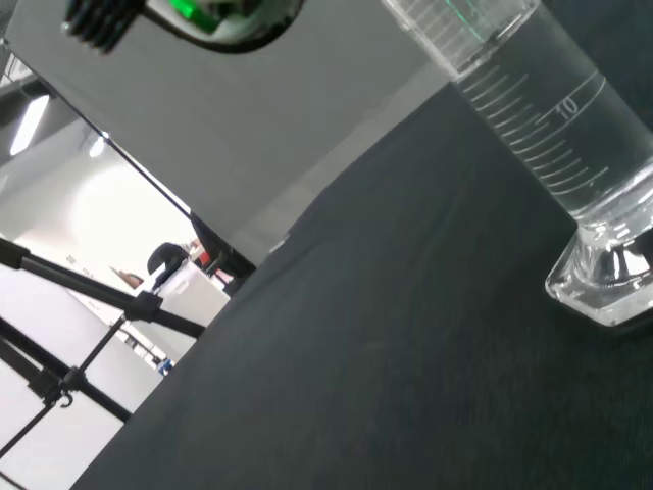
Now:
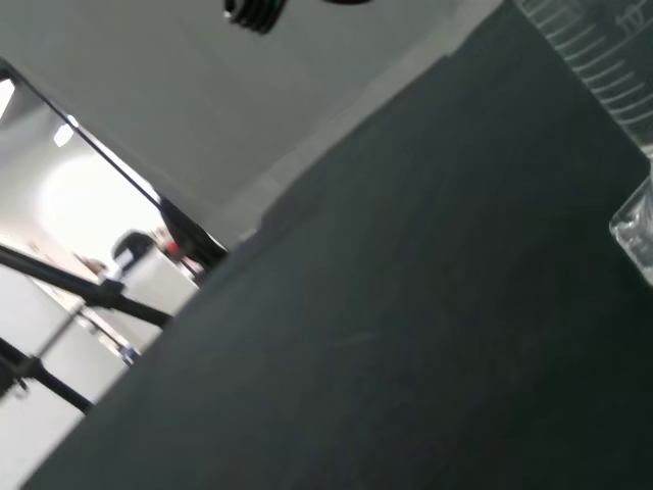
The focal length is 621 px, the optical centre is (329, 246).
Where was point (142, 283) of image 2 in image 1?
[177, 295]
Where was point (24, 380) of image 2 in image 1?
[70, 392]
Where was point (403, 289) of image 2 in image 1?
[409, 303]
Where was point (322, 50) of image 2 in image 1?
[345, 62]
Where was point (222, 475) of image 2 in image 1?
[253, 472]
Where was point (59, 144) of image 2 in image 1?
[93, 155]
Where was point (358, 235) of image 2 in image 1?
[374, 251]
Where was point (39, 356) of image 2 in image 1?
[82, 369]
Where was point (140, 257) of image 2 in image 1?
[175, 270]
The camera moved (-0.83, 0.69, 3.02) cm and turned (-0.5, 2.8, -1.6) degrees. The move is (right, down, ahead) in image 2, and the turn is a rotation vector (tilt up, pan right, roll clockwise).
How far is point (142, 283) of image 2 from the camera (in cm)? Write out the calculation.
Same point in image 1: (177, 295)
Lens distortion: small
With the camera's turn undone = (177, 295) rotated by (0.5, -2.8, 1.6) degrees = (143, 285)
Parallax in y = 285 - 283 = 2 px, too small to triangulate
Estimated depth ≈ 256.0 cm
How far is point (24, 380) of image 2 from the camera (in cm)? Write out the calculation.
Same point in image 1: (70, 392)
Lens distortion: small
With the camera's turn undone = (70, 392) rotated by (0.5, -2.8, 1.6) degrees = (30, 382)
Parallax in x = 30 - 24 = 6 px, too small to triangulate
Estimated depth ≈ 84.1 cm
